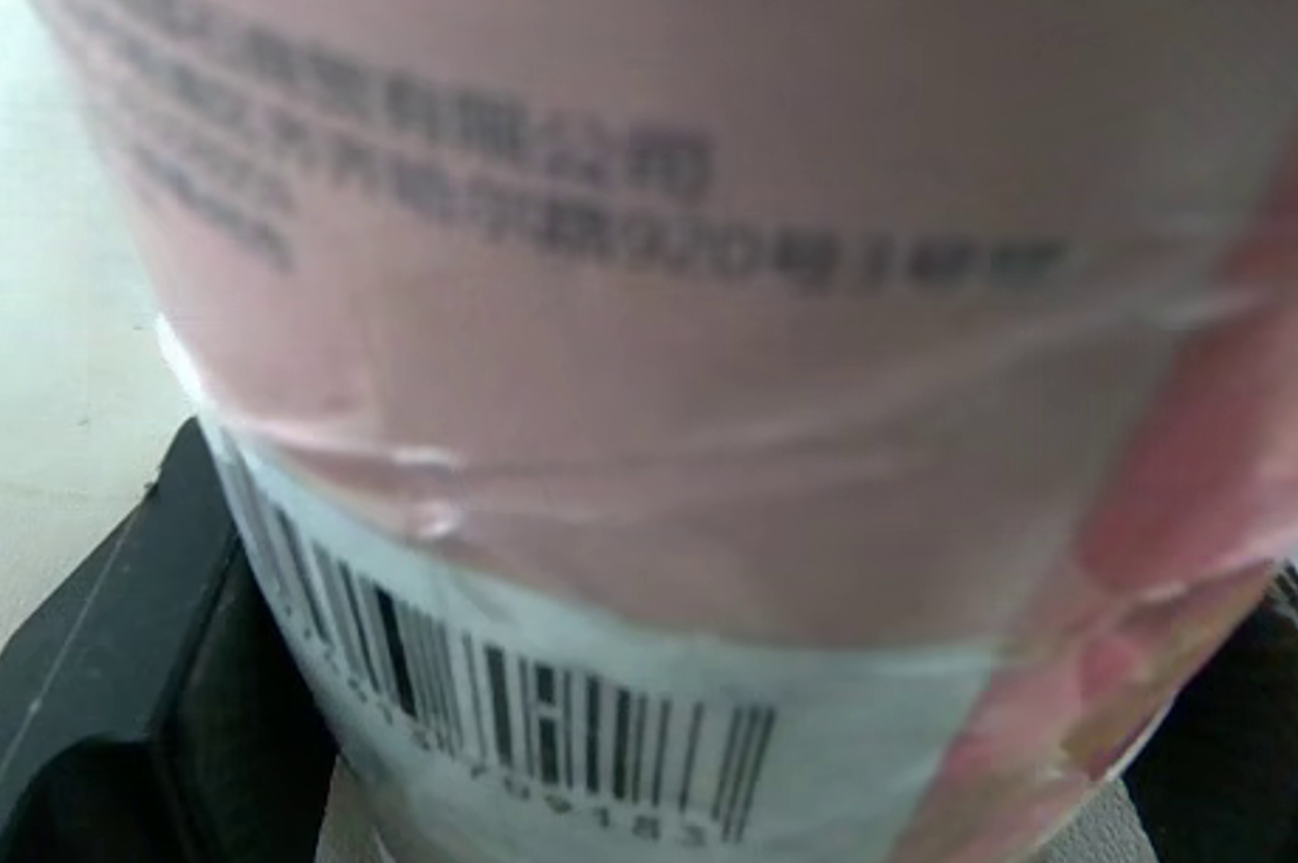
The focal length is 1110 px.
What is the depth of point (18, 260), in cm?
11.9
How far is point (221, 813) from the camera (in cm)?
6.2
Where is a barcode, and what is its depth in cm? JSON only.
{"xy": [650, 762], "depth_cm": 5.3}
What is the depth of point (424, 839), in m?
0.064
